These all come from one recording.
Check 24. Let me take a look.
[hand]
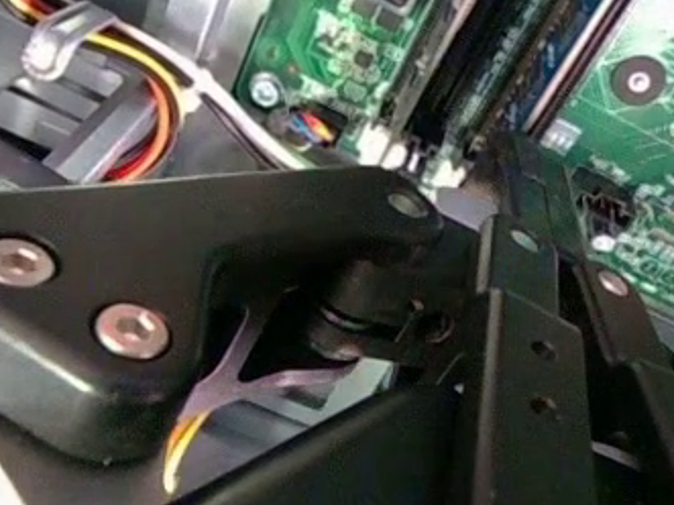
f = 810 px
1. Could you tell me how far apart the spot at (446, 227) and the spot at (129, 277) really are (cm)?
Roughly 6 cm.
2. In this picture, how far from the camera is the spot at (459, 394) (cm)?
Roughly 9 cm from the viewpoint.
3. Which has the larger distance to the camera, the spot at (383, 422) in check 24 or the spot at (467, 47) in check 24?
The spot at (467, 47) in check 24 is further away.
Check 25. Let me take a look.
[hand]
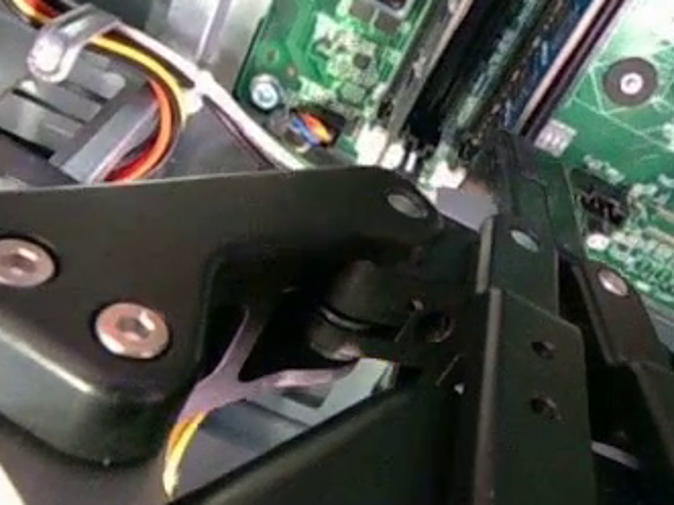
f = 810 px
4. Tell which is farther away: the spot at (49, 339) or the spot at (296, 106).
The spot at (296, 106), I'd say.
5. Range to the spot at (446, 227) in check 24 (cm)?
Its depth is about 13 cm.
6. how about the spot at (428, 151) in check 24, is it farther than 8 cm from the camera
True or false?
True
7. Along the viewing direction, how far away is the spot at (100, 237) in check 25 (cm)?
Maybe 9 cm.
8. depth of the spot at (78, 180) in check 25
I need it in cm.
Roughly 16 cm from the viewpoint.
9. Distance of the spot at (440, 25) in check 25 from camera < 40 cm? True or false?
True
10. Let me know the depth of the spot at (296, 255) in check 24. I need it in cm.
It's roughly 10 cm from the lens.
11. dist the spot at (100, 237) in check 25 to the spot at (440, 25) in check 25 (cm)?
Estimated: 10 cm.
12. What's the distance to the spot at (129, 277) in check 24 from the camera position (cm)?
8 cm, roughly.
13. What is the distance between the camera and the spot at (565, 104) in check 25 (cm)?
That's 18 cm.
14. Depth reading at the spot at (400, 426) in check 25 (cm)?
About 8 cm.
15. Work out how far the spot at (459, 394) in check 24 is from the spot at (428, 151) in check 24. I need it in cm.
About 10 cm apart.
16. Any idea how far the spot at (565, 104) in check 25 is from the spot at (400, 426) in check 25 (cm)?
I'd say 12 cm.
